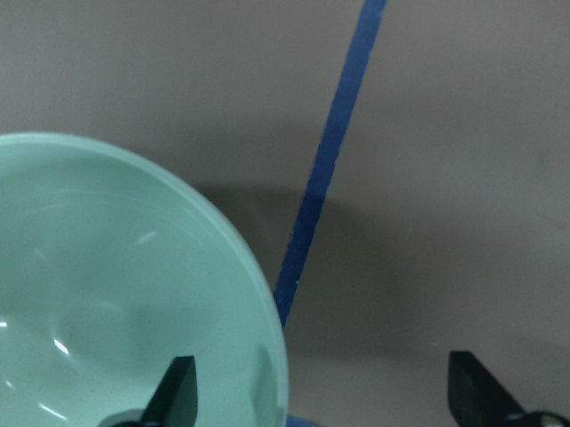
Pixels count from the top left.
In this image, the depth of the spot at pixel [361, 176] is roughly 7 in.
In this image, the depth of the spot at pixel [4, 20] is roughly 7 in.
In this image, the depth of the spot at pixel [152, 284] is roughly 7 in.
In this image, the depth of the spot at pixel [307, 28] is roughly 7 in.
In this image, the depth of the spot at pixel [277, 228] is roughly 7 in.
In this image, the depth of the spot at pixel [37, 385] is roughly 7 in.
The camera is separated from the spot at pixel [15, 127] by 7 in.
